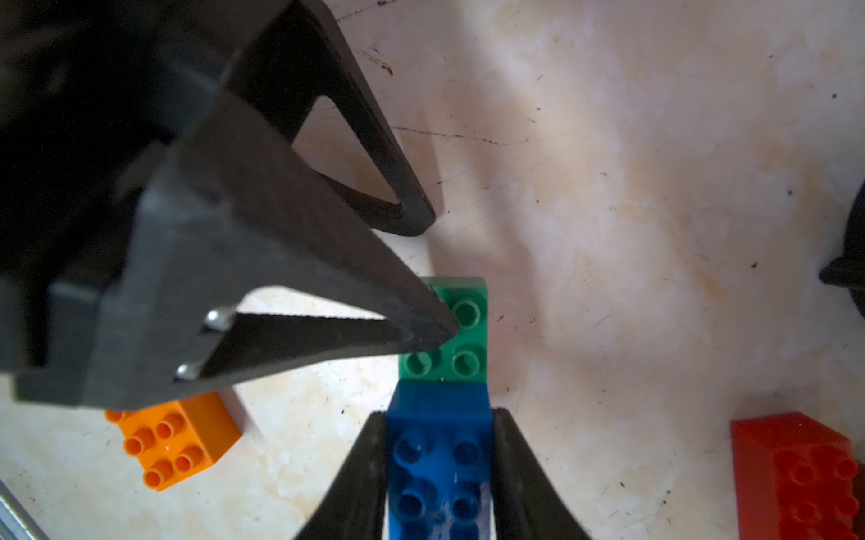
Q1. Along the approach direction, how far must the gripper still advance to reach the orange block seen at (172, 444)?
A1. I'd say 2.6cm.

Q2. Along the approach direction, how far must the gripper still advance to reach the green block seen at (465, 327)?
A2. I'd say 2.0cm.

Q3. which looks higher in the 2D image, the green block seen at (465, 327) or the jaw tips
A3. The green block seen at (465, 327) is higher in the 2D image.

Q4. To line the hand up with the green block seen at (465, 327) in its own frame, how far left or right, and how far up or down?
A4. You'd move 1.0cm right and 2.5cm up.

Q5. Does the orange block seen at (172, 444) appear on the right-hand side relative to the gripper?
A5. No

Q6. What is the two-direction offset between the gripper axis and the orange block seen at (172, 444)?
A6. Move 12.1cm left and 4.2cm down.

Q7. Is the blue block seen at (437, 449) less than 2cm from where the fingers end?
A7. Yes

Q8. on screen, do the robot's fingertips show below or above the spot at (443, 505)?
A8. In the photo, the robot's fingertips are above the spot at (443, 505).

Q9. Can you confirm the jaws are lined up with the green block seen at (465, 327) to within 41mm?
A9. Yes

